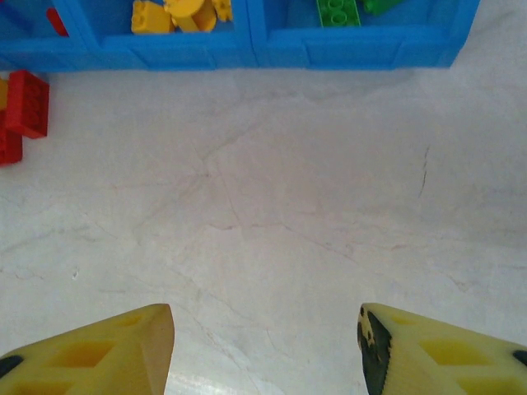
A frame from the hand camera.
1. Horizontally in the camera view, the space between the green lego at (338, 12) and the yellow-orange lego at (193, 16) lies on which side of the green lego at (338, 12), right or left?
left
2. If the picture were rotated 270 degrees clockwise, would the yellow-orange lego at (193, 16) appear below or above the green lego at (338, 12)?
below
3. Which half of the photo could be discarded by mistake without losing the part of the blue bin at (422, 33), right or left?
left
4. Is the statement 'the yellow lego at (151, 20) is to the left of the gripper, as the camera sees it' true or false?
true
